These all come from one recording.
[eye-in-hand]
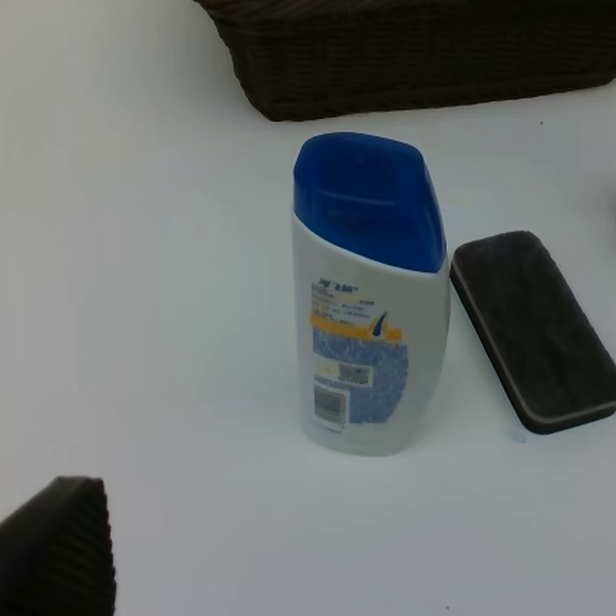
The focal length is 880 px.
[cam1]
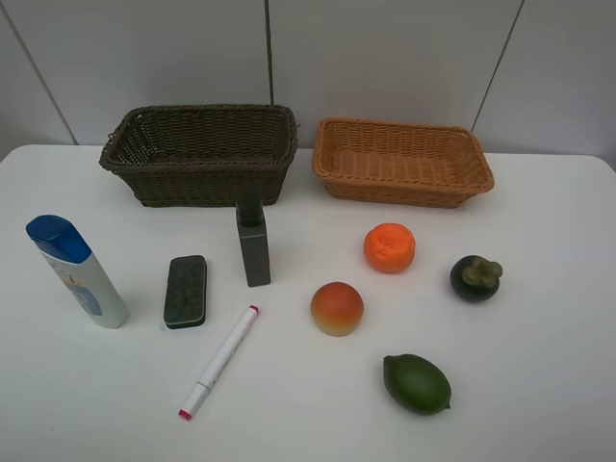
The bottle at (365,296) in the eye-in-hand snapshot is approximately 2.2 in in width.
